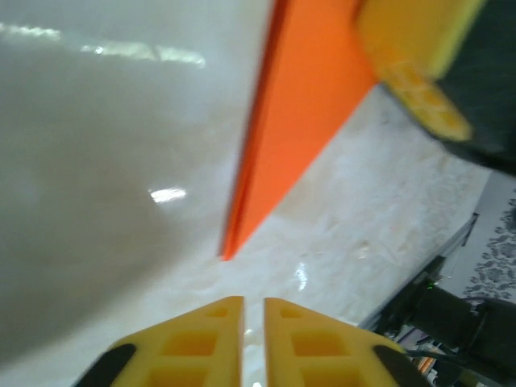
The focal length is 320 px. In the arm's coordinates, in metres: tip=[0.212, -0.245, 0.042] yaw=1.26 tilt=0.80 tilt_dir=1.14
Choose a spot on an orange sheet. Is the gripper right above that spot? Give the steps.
Orange sheet: pixel (316, 76)
Going straight down, the gripper lands at: (196, 263)
Offset right in the image ≈ 0.058 m
Offset up in the image ≈ 0.055 m
Image right, in the arm's axes = (cos(yaw), sin(yaw)) = (cos(1.26), sin(1.26)) = (0.306, 0.952)
Image up, in the arm's axes = (-sin(yaw), cos(yaw)) = (-0.952, 0.306)
Move = offset right × image right + offset up × image up = 0.058 × (0.306, 0.952) + 0.055 × (-0.952, 0.306) = (-0.035, 0.072) m
Goal = tip + move = (0.212, -0.245) + (-0.035, 0.072) = (0.177, -0.173) m
Length of the move = √((-0.035)² + 0.072²) = 0.080 m
Lined up (within 0.02 m)? 0.080 ≥ 0.02, so no
